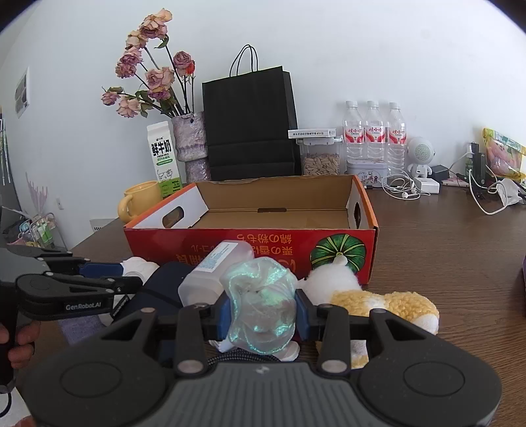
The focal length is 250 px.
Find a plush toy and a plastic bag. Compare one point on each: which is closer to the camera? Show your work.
Plush toy: at (333, 283), depth ≈ 19.2 cm
Plastic bag: at (260, 288), depth ≈ 13.0 cm
Compare the depths: 13.0 < 19.2
Answer: plastic bag
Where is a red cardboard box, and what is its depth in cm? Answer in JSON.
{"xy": [300, 221], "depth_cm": 43.0}
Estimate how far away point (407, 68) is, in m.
0.488
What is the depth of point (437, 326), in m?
0.138
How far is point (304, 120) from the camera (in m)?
0.665
